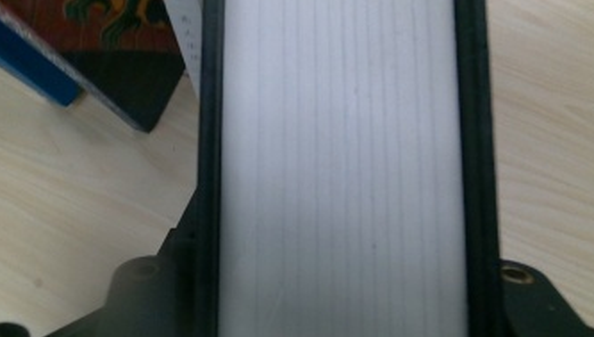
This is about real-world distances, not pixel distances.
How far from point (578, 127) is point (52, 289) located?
1.292 ft

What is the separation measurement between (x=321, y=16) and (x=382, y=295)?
48mm

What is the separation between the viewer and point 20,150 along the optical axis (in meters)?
0.27

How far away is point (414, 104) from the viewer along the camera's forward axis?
67 millimetres

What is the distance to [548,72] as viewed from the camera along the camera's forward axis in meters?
0.30

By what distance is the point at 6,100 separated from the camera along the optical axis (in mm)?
279

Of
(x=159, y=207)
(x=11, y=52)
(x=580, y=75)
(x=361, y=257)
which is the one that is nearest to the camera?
(x=361, y=257)

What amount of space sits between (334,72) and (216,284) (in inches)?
1.63

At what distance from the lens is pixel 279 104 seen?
67 mm

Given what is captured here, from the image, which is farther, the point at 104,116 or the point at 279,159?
the point at 104,116

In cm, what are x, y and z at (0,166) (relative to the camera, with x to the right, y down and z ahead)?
(-21.9, -0.2, 27.1)

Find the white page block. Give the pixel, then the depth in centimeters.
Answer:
(339,184), 6.5 centimeters

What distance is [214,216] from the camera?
0.07m

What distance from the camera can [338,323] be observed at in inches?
2.45

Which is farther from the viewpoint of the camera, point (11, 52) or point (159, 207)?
point (159, 207)

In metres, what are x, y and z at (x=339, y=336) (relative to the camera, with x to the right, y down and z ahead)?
(0.007, 0.027, 0.062)

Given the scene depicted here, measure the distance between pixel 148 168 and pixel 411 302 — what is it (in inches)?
9.74

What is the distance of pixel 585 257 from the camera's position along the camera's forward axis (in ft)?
0.91
